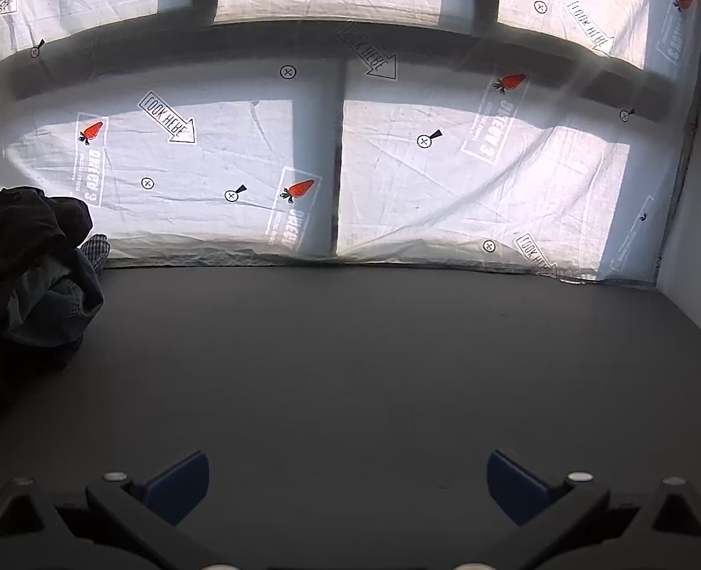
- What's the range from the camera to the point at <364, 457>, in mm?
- Somewhere near 466 mm.
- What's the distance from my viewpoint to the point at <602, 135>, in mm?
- 811 mm or so.
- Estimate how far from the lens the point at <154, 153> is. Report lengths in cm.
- 82.2 cm from the camera.
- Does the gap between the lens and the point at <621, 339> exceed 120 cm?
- no
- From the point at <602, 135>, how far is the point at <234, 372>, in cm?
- approx 89.3 cm
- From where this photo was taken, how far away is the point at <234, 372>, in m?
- Its depth is about 0.587 m.
